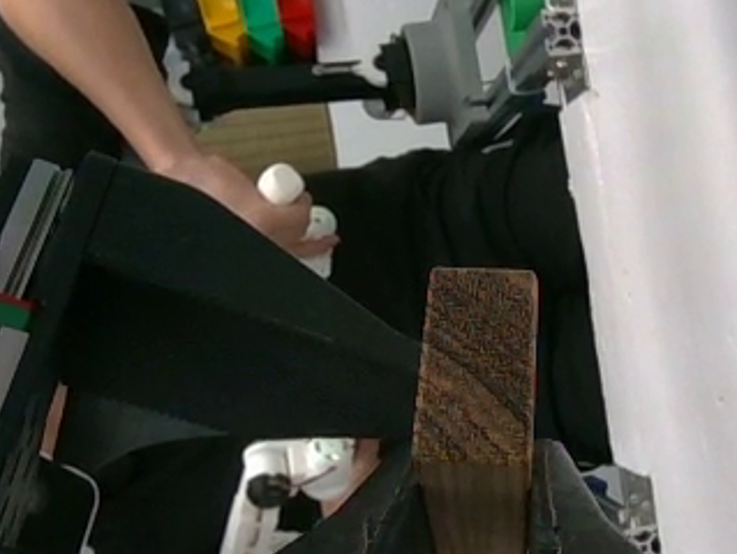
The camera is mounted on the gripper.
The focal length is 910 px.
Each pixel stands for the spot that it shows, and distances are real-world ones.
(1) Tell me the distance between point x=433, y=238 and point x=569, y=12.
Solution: roughly 0.352 m
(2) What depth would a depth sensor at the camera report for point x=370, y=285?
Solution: roughly 1.003 m
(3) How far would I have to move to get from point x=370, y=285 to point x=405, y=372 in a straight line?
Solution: roughly 0.843 m
